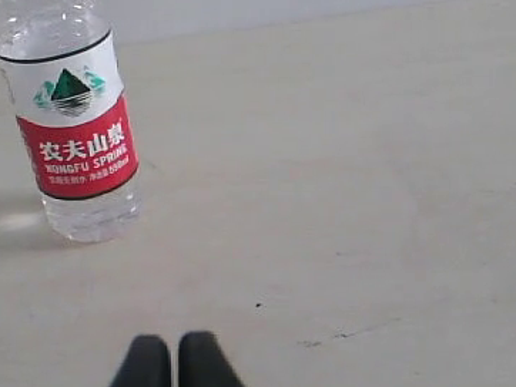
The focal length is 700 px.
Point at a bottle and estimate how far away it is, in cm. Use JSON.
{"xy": [50, 29], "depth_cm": 36.3}
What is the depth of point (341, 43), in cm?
64.4
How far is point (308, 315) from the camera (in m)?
0.37
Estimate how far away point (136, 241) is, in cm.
43.6
